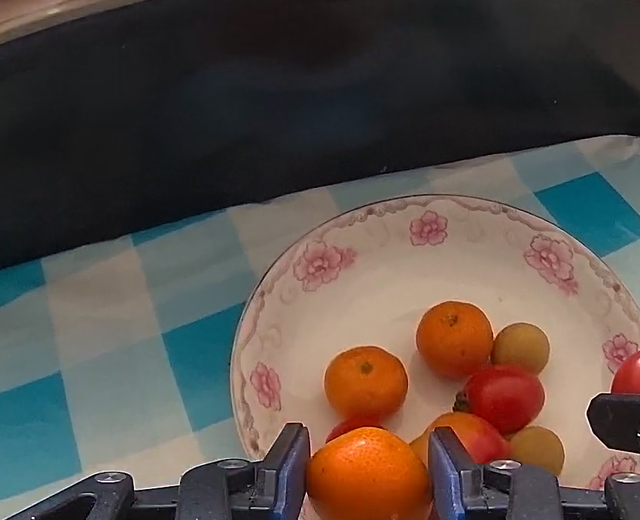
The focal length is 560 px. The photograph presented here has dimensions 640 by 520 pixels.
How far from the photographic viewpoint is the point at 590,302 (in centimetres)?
24.3

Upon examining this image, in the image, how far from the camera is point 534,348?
22.6 cm

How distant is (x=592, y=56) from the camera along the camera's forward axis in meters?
0.285

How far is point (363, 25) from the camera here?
243mm

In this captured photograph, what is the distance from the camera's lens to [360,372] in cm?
21.8

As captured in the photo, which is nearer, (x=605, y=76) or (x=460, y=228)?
(x=460, y=228)

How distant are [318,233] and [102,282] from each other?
0.402ft

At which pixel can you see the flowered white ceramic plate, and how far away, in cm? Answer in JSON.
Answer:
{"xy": [450, 246], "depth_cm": 27.5}

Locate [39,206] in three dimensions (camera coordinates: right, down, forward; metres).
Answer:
(-0.149, -0.031, 0.271)

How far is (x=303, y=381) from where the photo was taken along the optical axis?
23.8 centimetres

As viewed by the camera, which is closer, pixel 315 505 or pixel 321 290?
pixel 315 505

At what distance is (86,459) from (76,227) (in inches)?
4.99

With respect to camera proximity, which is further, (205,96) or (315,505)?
(205,96)

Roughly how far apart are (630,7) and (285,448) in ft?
0.958

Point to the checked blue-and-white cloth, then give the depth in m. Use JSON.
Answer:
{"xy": [21, 374], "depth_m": 0.255}

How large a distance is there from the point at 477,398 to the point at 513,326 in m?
0.042

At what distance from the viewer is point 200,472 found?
0.330 ft

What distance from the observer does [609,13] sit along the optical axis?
260 mm

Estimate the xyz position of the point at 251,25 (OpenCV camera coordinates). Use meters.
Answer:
(-0.031, -0.102, 0.229)
